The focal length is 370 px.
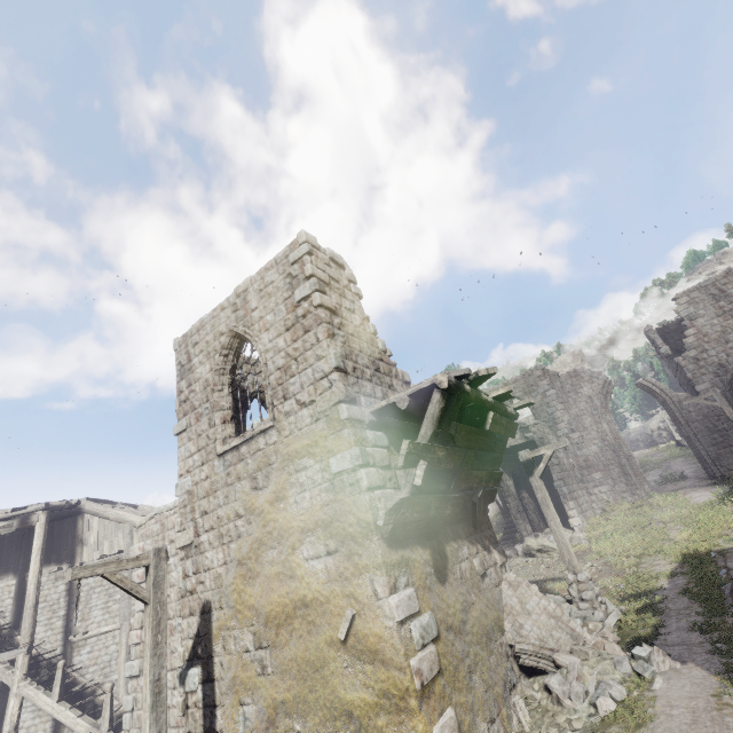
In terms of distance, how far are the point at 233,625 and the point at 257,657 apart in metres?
0.90

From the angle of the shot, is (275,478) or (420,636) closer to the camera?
(420,636)

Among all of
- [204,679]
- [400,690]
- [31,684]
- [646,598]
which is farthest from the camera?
[31,684]

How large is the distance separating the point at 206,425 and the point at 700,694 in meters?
11.2

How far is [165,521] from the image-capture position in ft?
40.1

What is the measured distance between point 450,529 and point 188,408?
7865mm

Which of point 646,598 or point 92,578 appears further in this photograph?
point 92,578

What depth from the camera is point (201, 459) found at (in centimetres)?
968

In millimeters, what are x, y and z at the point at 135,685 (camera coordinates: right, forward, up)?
(-7000, 11117, -9675)

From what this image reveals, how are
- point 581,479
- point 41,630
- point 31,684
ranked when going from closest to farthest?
1. point 31,684
2. point 41,630
3. point 581,479

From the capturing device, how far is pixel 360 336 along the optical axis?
938cm

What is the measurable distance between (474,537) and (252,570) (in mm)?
5429

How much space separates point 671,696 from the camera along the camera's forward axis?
6105 millimetres

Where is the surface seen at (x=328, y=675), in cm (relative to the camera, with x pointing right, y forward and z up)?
(-64, 614, -517)

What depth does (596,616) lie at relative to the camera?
9570 millimetres

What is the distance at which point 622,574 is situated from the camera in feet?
42.0

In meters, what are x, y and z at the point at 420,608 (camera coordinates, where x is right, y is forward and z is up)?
(0.94, 6.32, -4.18)

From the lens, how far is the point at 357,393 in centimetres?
796

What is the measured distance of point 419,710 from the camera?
17.3 feet

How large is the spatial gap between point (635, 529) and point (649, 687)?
39.9ft

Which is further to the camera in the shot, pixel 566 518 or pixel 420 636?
pixel 566 518

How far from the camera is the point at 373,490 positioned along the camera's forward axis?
6.81 m

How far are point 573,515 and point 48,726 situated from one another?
25752 millimetres
